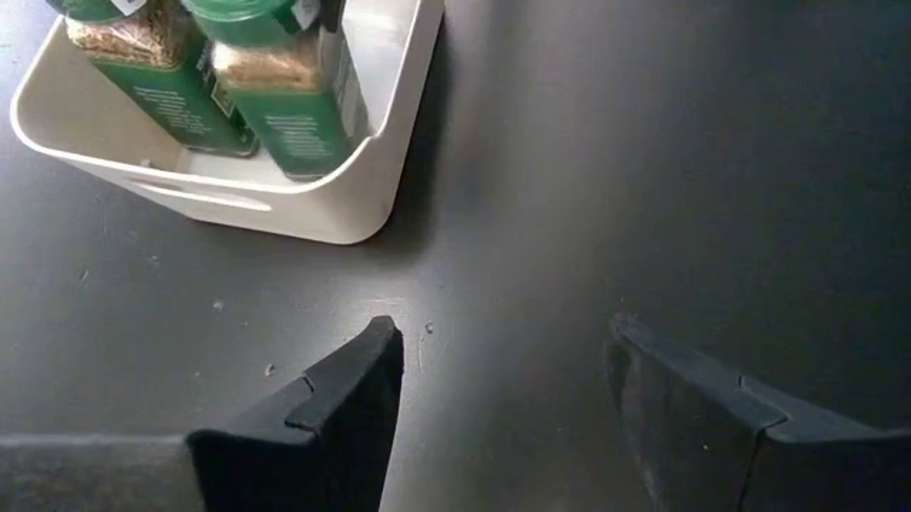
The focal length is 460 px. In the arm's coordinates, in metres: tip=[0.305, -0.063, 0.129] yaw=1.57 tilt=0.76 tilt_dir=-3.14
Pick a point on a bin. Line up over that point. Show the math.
Bin: at (329, 212)
Where the gripper would land: (484, 401)
Gap right in the picture ≈ -0.063 m
Gap up in the picture ≈ 0.067 m
Picture right, in the arm's axes = (cos(yaw), sin(yaw)) = (cos(1.57), sin(1.57)) = (0.001, 1.000)
Picture up, in the arm's axes = (-sin(yaw), cos(yaw)) = (-1.000, 0.001)
Move = gap right × picture right + gap up × picture up = -0.063 × (0.001, 1.000) + 0.067 × (-1.000, 0.001) = (-0.067, -0.063) m
New position = tip + move = (0.305, -0.063) + (-0.067, -0.063) = (0.238, -0.126) m
Distance to move = √((-0.067)² + (-0.063)²) = 0.092 m
Already lined up (within 0.02 m)? 0.092 ≥ 0.02, so no
